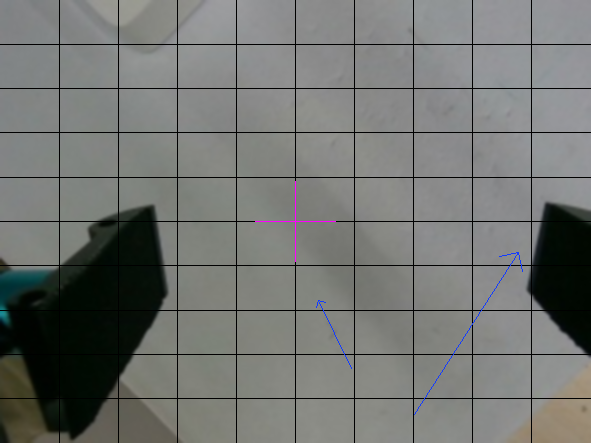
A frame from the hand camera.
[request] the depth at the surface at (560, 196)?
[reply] 19.9 centimeters
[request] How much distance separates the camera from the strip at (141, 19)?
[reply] 18.4 centimeters
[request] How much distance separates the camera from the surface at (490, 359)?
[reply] 20.2 centimeters
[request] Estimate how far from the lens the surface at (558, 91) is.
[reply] 19.7 centimeters
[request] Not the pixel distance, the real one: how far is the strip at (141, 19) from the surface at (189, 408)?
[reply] 19.4 centimeters
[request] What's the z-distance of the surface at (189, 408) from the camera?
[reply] 21.2 centimeters
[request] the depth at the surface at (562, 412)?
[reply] 21.4 centimeters
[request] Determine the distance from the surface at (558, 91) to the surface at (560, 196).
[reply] 5.3 centimeters
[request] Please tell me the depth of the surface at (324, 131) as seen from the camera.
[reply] 20.5 centimeters
